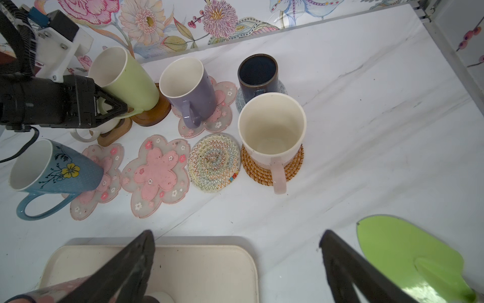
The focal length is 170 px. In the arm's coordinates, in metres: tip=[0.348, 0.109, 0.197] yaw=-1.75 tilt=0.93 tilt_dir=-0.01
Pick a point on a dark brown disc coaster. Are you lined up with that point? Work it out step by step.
Dark brown disc coaster: at (154, 111)
Going straight down, the gripper lands at: (261, 233)
Error right in the picture ≈ -0.225 m
Error up in the picture ≈ 0.235 m
Picture right, in the arm's axes = (cos(yaw), sin(yaw)) = (cos(-1.75), sin(-1.75)) = (-0.178, -0.984)
Picture up, in the arm's axes = (-sin(yaw), cos(yaw)) = (0.984, -0.178)
Move = error right * picture right + error up * picture up = -0.225 * (-0.178, -0.984) + 0.235 * (0.984, -0.178) = (0.271, 0.180) m
New position = tip + move = (0.348, 0.109) + (0.271, 0.180) = (0.619, 0.289) m
Length of the move = sqrt(0.271^2 + 0.180^2) = 0.325 m
Lined up (within 0.02 m)? 0.325 >= 0.02, so no
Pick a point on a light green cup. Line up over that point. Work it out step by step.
Light green cup: at (128, 81)
Going straight down, the gripper lands at: (261, 233)
Error right in the picture ≈ -0.214 m
Error up in the picture ≈ 0.232 m
Picture right, in the arm's axes = (cos(yaw), sin(yaw)) = (cos(-1.75), sin(-1.75)) = (-0.178, -0.984)
Picture up, in the arm's axes = (-sin(yaw), cos(yaw)) = (0.984, -0.178)
Move = error right * picture right + error up * picture up = -0.214 * (-0.178, -0.984) + 0.232 * (0.984, -0.178) = (0.266, 0.169) m
New position = tip + move = (0.348, 0.109) + (0.266, 0.169) = (0.614, 0.278) m
Length of the move = sqrt(0.266^2 + 0.169^2) = 0.315 m
Already lined up (within 0.02 m)? 0.315 >= 0.02, so no
